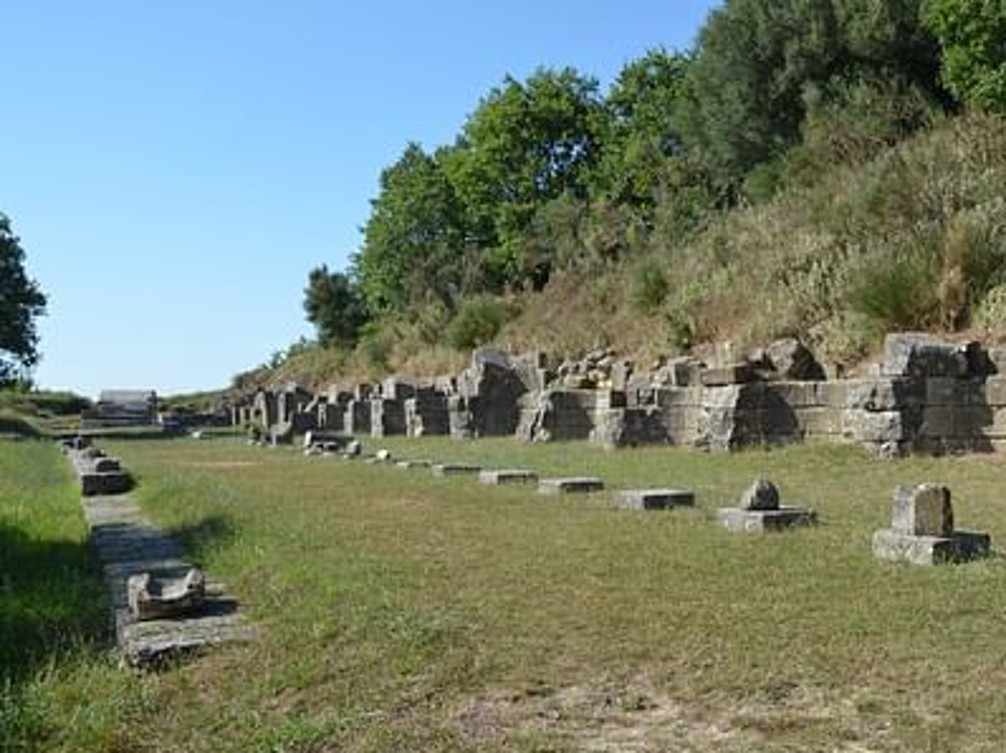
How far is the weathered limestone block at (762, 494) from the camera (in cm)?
899.6
